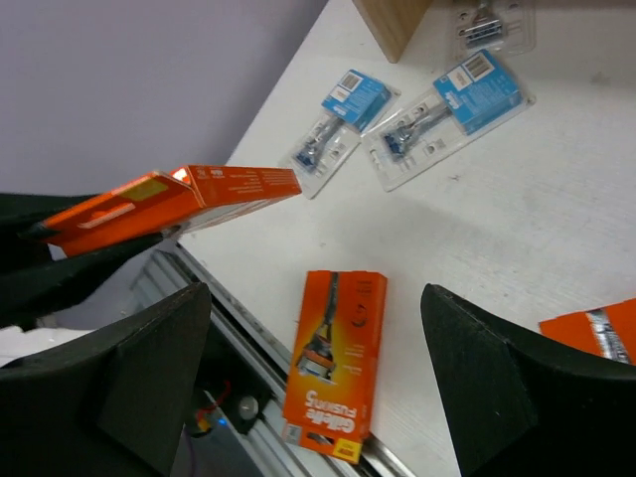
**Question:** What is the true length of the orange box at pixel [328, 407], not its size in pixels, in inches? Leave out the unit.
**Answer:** 7.7

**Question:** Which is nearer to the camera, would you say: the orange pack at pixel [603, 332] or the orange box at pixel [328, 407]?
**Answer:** orange pack

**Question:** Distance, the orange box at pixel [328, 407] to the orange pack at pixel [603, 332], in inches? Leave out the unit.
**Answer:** 10.5

